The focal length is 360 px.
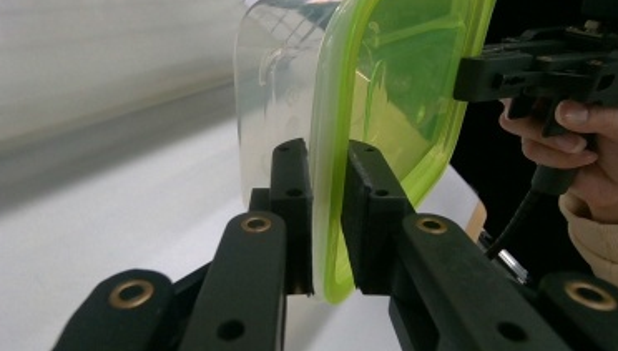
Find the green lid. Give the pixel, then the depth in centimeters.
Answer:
(396, 80), 18.5 centimeters

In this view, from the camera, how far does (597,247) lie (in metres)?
0.296

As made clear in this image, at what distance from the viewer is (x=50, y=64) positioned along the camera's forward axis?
26.6 cm

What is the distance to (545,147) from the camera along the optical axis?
249 mm

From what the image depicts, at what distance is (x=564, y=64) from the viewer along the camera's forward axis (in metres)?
0.196

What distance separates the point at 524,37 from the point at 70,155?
0.314m

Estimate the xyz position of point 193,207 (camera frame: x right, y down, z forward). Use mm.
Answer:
(-88, 24, 273)

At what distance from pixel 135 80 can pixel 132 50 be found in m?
0.036

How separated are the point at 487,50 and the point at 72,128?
11.04 inches

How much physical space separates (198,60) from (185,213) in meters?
0.172

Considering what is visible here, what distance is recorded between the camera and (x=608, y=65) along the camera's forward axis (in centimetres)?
18.8

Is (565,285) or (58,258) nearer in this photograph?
(565,285)

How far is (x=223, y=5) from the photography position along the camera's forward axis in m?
0.438

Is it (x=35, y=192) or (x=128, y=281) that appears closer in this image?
(x=128, y=281)

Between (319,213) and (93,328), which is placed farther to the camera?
(319,213)

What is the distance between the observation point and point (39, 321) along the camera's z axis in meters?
0.185

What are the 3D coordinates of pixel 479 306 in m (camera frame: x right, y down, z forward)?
(0.026, 0.020, 0.055)

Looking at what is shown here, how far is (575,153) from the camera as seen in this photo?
242mm
